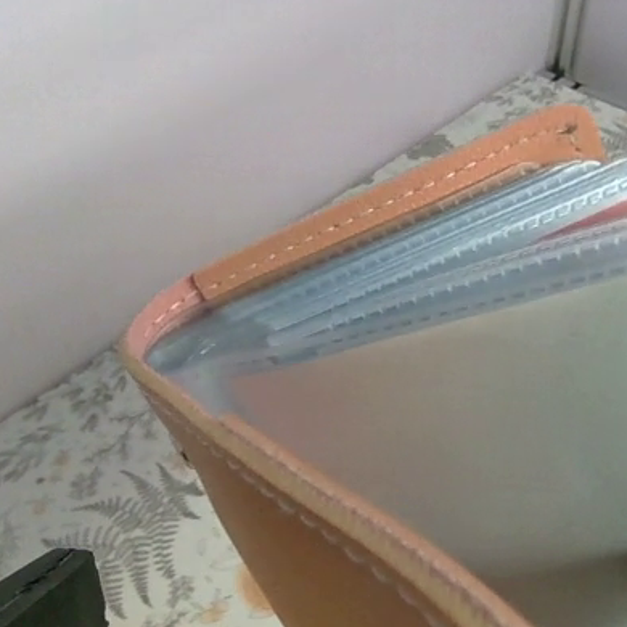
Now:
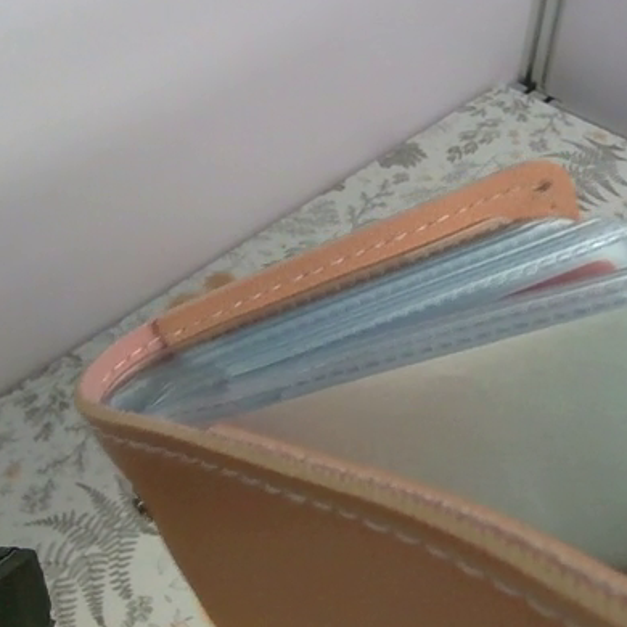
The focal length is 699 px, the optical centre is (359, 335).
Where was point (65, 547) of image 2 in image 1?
[111, 530]
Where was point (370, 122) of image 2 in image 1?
[397, 116]
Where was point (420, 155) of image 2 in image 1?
[447, 145]
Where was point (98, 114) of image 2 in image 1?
[133, 118]
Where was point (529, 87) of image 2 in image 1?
[557, 74]
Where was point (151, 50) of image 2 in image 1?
[181, 55]
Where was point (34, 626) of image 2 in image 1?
on the gripper
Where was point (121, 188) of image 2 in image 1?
[156, 189]
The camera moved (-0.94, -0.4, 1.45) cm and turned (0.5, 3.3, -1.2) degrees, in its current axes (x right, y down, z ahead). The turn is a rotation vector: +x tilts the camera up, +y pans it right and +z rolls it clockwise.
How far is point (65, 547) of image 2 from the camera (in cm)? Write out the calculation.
Match in image 1: (111, 530)
Lens distortion: small
With the camera's turn undone = (111, 530) rotated by (-0.5, -3.3, 1.2) degrees = (60, 535)
Disparity in y = 535 - 547 = -12 px
Pixels from centre = 535 - 335 = 200 px
Depth = (focal length * move down - pixels from centre * move ahead) / disparity = (699 * (-0.4) - 200 * 1.45) / (-12) = (-279.6 - 290) / (-12) = -569.6 / (-12) = 47.5 cm
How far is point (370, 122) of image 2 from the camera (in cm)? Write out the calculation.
Match in image 1: (397, 116)
Lens distortion: small
With the camera's turn undone = (397, 116) rotated by (-0.5, -3.3, 1.2) degrees = (361, 123)
Disparity in x = 361 - 370 = -9 px, too small to triangulate
Estimated depth: about 72.4 cm
